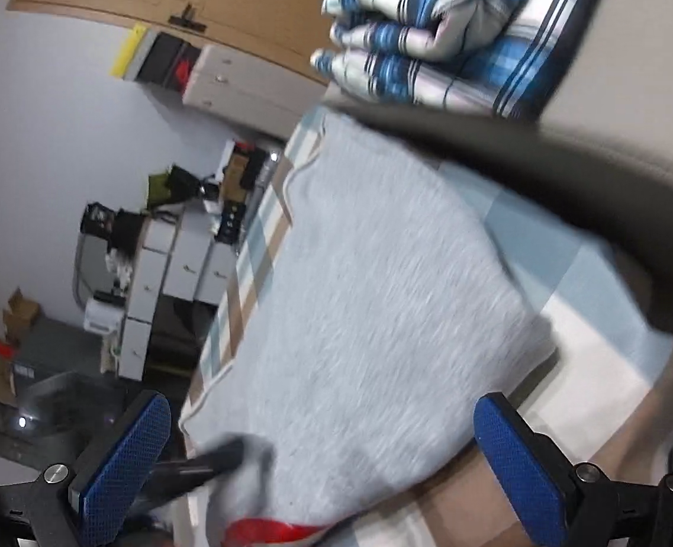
### Compute the depth of the spot at pixel (592, 409) in camera coordinates.
about 0.11 m

### Depth-wise, which is further back, the spot at pixel (132, 381) or the spot at pixel (192, 28)?
the spot at pixel (132, 381)

### dist the spot at pixel (132, 381) to the spot at pixel (592, 409)?
about 2.01 m

### Give me the range from the camera to the spot at pixel (561, 425).
about 0.12 m

